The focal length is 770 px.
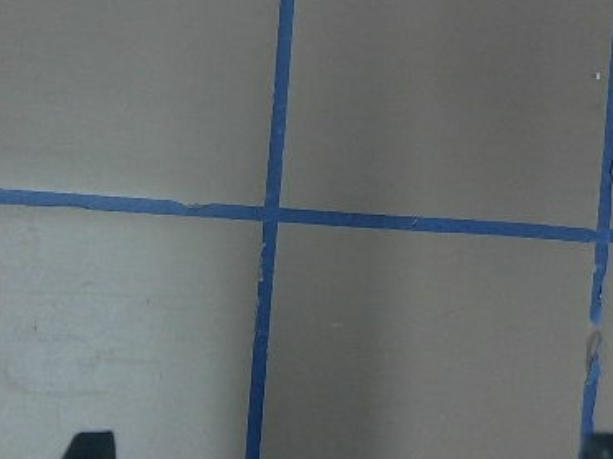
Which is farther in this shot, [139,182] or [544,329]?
[544,329]

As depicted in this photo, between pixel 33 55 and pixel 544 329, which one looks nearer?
pixel 33 55

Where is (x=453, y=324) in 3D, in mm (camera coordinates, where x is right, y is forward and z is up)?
(103, 547, -66)

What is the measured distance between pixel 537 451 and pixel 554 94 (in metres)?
0.254

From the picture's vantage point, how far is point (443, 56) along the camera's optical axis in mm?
531

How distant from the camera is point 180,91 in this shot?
50.8cm

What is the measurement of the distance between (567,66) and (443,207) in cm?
13.4

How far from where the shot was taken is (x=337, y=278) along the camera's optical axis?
533mm

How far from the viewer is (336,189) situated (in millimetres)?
528

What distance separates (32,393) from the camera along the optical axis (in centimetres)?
51.0

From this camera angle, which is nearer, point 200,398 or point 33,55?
point 33,55

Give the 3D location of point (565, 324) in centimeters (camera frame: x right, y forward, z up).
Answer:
(18.5, 55.8, -6.7)

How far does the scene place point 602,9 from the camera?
544mm

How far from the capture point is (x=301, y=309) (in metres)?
0.531

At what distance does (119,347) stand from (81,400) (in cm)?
4.3

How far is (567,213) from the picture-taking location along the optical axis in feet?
1.811

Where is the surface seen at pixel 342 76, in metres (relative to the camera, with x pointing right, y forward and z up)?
(0.025, 0.522, 0.105)

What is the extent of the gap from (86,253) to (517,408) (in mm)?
320

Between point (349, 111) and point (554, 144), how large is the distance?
0.490 feet

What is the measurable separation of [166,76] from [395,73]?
0.517 ft

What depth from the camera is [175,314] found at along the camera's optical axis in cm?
51.9
